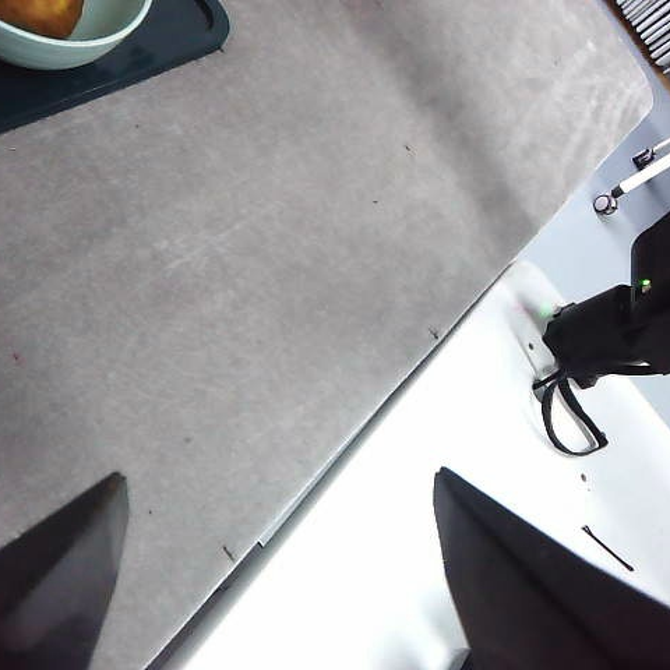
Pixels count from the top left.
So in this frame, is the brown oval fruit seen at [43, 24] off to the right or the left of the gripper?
Left.
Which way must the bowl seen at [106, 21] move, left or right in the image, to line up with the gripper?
Right.
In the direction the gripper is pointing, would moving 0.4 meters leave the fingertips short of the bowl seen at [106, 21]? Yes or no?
No.
